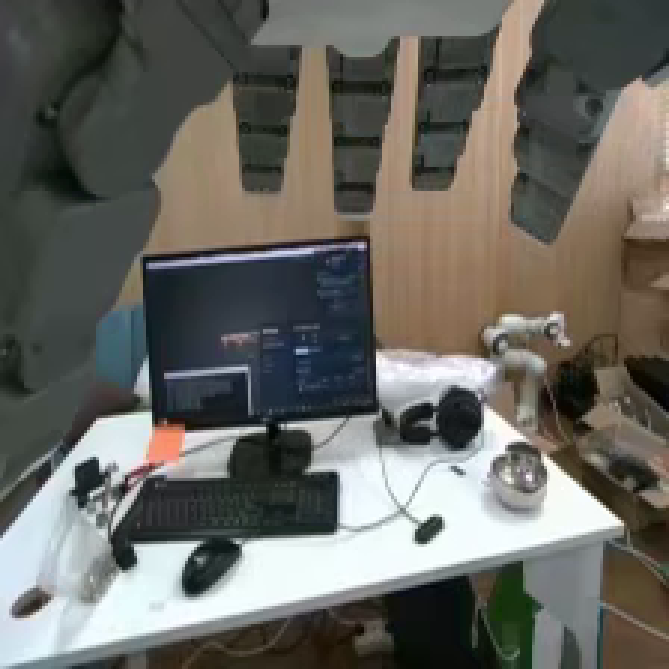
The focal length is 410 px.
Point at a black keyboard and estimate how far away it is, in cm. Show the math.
Position in the image: (165, 509)
Opposite edges: (129, 510), (335, 503)
Span in pixels = sqrt((335 - 129)^2 + (510 - 503)^2) = 206 px
Real span: about 43.0 cm
Depth = focal length * real span / span in pixels = 410 * 43.0 / 206 = 85.6 cm
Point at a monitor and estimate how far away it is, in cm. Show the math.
Position in the image: (273, 338)
Opposite edges: (150, 369), (373, 351)
Span in pixels = sqrt((373 - 150)^2 + (369 - 351)^2) = 224 px
Real span: about 53.9 cm
Depth = focal length * real span / span in pixels = 410 * 53.9 / 224 = 98.7 cm
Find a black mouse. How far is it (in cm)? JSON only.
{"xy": [213, 559], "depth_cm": 69.1}
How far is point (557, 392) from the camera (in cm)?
309.1
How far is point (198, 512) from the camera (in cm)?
83.8
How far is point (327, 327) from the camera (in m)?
0.99
